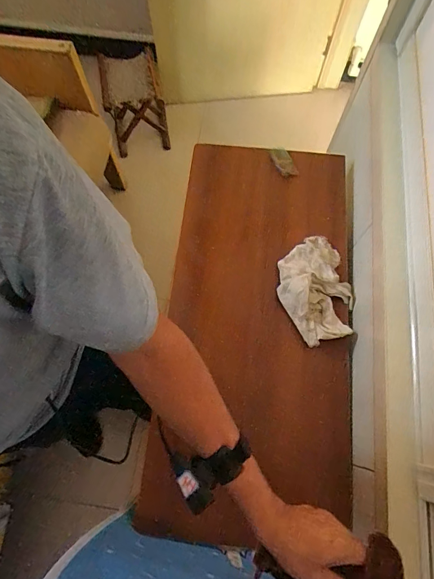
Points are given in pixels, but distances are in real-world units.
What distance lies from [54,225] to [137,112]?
153.9cm

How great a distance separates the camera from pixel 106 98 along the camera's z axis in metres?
1.581

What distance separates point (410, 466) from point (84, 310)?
21.38 inches

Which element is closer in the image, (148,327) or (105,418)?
(148,327)

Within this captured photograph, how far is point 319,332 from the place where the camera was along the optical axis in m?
0.745

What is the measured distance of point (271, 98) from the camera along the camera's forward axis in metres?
1.840

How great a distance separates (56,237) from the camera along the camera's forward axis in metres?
0.242

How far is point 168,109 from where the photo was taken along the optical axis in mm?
1893

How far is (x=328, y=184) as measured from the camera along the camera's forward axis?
915mm

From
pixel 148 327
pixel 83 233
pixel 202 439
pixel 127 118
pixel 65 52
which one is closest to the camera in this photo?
pixel 83 233

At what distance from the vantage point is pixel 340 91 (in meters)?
1.711

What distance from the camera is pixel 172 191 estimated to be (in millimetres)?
1811

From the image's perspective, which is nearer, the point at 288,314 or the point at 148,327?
the point at 148,327

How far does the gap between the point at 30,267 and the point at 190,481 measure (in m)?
0.315

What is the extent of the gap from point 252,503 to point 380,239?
2.074ft

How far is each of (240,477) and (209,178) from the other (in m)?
0.727

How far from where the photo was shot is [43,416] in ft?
1.663

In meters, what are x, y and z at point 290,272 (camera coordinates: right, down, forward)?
(0.159, -0.036, 0.791)

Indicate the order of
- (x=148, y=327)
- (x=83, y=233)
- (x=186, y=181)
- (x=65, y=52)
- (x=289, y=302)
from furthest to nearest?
1. (x=186, y=181)
2. (x=65, y=52)
3. (x=289, y=302)
4. (x=148, y=327)
5. (x=83, y=233)

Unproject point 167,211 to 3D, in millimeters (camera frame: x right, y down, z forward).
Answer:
(-250, -395, 1850)

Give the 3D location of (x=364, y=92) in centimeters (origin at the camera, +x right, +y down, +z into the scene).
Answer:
(40.7, -54.0, 100.5)

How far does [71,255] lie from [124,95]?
1.571 meters
